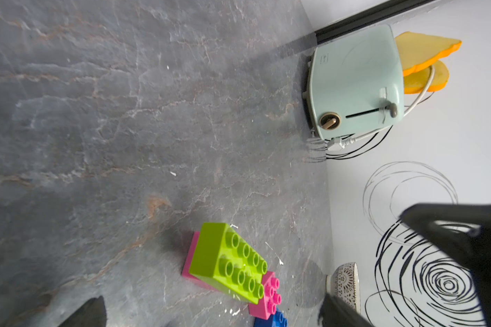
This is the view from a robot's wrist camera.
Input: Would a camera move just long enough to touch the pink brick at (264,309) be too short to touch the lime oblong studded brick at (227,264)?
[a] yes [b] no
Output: b
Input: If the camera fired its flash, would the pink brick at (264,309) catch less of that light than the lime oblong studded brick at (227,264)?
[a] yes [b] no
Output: a
